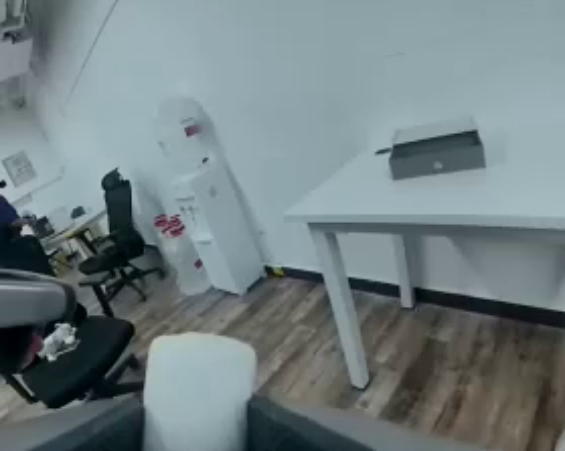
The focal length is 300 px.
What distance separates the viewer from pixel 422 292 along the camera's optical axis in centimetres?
135.0

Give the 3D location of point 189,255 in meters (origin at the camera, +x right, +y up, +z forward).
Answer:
(-0.610, -0.200, 1.950)

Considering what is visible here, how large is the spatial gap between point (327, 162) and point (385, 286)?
24.95 inches

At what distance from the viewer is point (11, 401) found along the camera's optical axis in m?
1.337

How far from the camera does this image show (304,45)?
3.768 feet

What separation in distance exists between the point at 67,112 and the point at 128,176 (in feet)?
3.986

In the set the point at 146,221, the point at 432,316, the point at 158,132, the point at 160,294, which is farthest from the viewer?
the point at 146,221

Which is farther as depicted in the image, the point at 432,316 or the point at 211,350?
the point at 432,316

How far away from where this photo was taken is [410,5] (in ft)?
2.881

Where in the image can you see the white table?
(557, 213)

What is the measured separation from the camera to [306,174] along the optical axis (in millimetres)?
1470

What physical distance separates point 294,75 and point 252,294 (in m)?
1.226

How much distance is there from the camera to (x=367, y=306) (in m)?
1.462

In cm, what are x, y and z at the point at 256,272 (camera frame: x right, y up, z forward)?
(-16.1, -29.5, 193.2)

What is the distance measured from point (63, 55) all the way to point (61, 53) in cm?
4.7

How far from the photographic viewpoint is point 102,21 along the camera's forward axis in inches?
66.48

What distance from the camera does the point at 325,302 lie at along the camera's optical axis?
1583mm

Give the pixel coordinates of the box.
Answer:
(438, 150)

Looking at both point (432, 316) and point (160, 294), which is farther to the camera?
point (160, 294)
